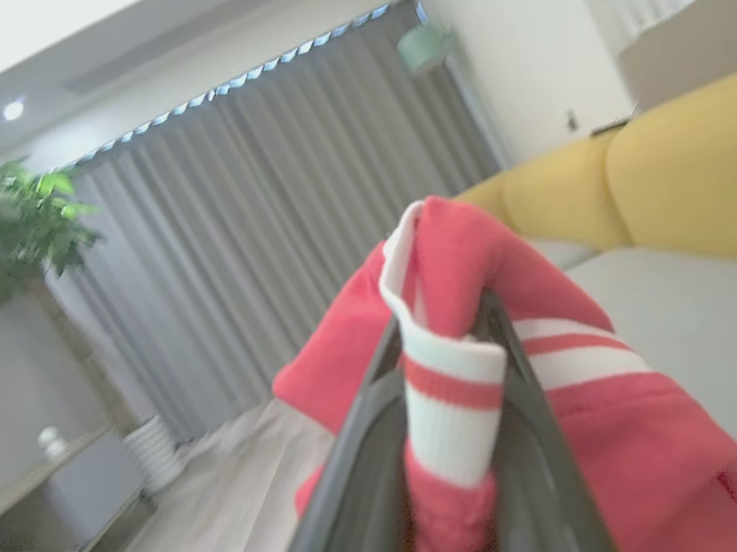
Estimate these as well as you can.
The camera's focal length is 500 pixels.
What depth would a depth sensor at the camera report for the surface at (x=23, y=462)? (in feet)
8.4
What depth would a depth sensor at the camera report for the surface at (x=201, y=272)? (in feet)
12.0
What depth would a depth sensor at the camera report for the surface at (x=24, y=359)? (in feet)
9.5
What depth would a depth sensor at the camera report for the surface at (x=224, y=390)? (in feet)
12.1
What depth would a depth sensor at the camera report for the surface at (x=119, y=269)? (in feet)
12.0
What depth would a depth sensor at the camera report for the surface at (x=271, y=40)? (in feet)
11.4
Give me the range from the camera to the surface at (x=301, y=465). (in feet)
7.2
